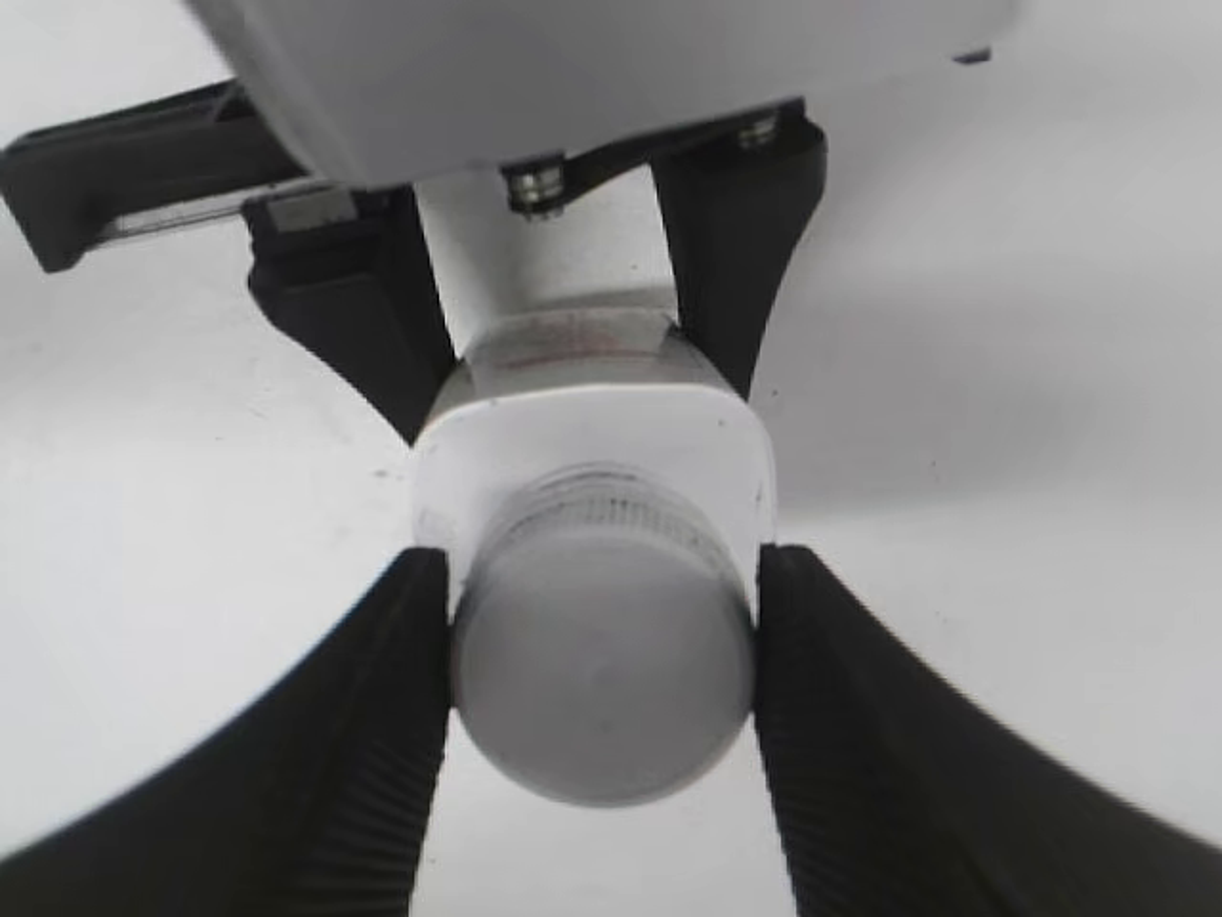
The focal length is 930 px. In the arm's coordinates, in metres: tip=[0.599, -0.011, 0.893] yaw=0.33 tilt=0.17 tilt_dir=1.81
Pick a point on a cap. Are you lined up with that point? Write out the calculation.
Cap: pixel (602, 669)
Where the gripper would land: (606, 620)
Offset right in the picture ≈ -0.001 m
Offset up in the picture ≈ -0.002 m
Picture right, in the arm's axes = (cos(yaw), sin(yaw)) = (cos(0.33), sin(0.33)) = (0.946, 0.324)
Picture up, in the arm's axes = (-sin(yaw), cos(yaw)) = (-0.324, 0.946)
Move = offset right × picture right + offset up × picture up = -0.001 × (0.946, 0.324) + (-0.002) × (-0.324, 0.946) = (0.000, -0.002) m
Target = tip + move = (0.599, -0.011) + (0.000, -0.002) = (0.599, -0.013) m
Distance to move = √(0.000² + (-0.002)²) = 0.002 m
Lined up (within 0.02 m)? 0.002 < 0.02, so yes
